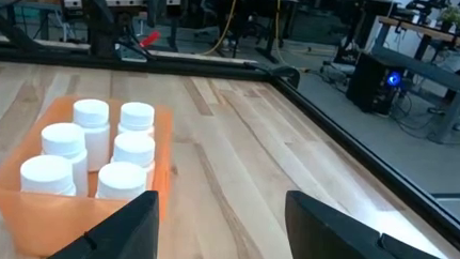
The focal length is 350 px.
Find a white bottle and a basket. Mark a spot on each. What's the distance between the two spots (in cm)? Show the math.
White bottle: pixel (91, 109), depth: about 33.2 cm
Basket: pixel (48, 219), depth: about 23.8 cm
Gap across the image: about 8.7 cm
Depth gap = 33.2 - 23.8 = 9.4 cm
Distance = sqrt(gap across the image^2 + depth gap^2) = sqrt(8.7^2 + 9.4^2) = 12.8 cm
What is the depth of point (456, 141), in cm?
270.4
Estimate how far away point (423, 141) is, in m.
2.61
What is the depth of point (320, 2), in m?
3.93
